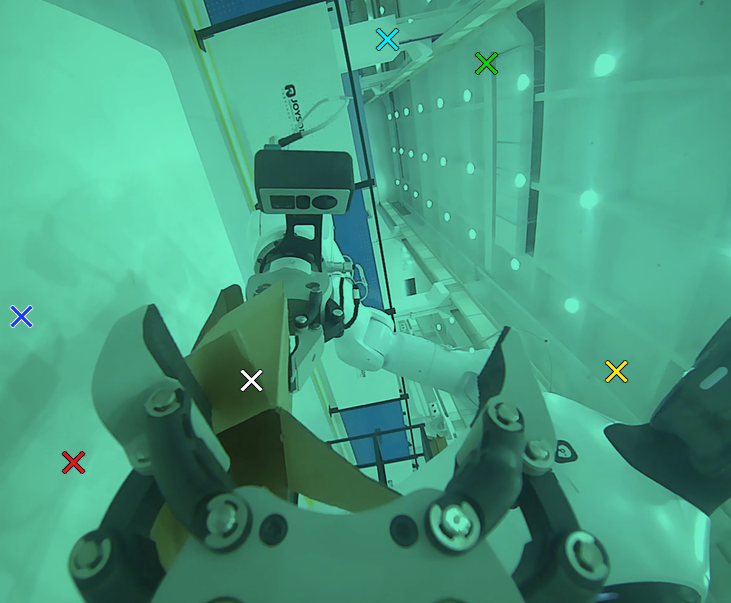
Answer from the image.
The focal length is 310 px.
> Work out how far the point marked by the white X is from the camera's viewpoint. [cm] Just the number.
12
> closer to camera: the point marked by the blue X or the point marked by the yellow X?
point marked by the blue X
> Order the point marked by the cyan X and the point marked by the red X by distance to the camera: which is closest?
point marked by the red X
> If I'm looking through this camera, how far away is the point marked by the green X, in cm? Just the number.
506
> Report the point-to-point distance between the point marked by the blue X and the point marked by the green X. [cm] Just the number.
660
